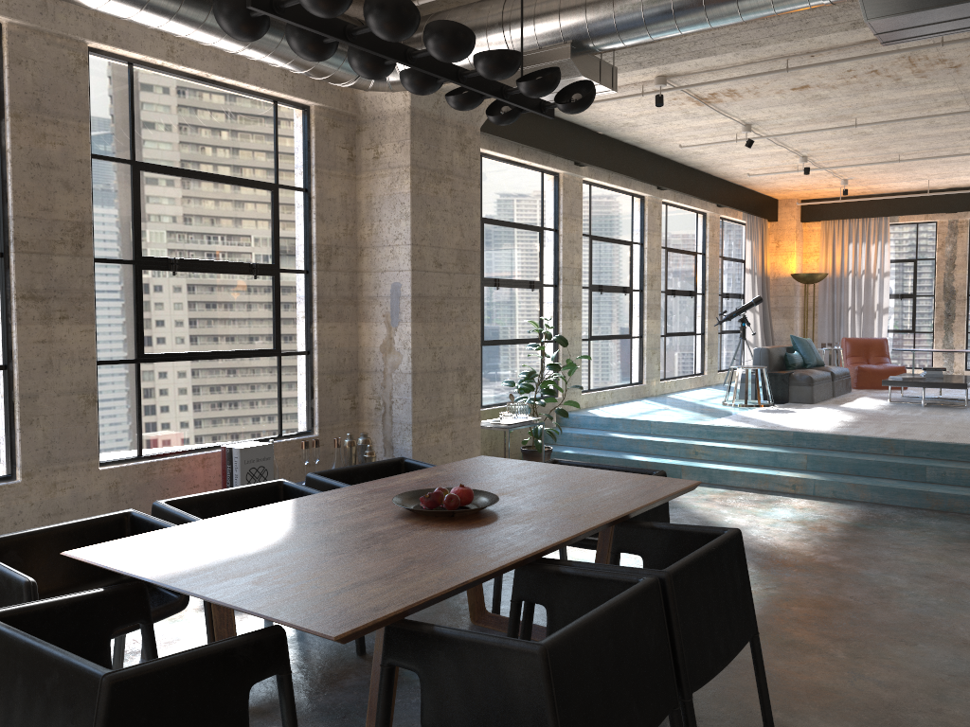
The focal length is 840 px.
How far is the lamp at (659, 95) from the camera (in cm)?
746.4
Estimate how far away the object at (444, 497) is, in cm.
344.2
